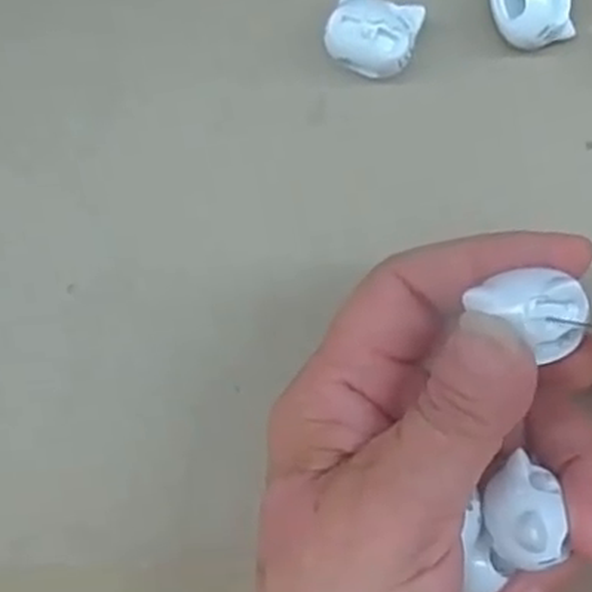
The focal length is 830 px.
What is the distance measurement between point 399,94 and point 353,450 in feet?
0.401

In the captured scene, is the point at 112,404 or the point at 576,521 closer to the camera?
the point at 576,521

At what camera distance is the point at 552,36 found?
0.820 feet

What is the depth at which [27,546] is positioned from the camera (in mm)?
252

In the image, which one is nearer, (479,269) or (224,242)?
(479,269)

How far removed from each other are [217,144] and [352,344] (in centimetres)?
9.4

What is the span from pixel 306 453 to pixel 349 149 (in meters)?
0.109

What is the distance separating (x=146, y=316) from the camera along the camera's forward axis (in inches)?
10.30

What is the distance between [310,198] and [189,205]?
3.8 cm

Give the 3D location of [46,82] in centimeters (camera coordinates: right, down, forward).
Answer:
(-8.1, -6.9, 27.4)

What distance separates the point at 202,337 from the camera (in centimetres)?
25.9

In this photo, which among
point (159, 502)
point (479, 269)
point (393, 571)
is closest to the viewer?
point (393, 571)

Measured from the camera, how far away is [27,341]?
26.1cm

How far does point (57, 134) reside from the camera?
0.270 metres

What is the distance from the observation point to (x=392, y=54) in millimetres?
251

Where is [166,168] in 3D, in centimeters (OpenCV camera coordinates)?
(-4.1, -4.0, 26.7)

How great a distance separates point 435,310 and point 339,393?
1.23 inches

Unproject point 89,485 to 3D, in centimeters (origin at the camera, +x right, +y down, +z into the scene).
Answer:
(-6.5, 6.0, 25.5)

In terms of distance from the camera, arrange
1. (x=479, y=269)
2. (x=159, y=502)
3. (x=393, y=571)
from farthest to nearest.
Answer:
(x=159, y=502) → (x=479, y=269) → (x=393, y=571)

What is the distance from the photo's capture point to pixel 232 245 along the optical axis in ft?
0.856

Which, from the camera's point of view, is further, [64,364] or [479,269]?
[64,364]

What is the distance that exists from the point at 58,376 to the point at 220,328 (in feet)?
0.178

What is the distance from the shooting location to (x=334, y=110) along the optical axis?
10.45 inches
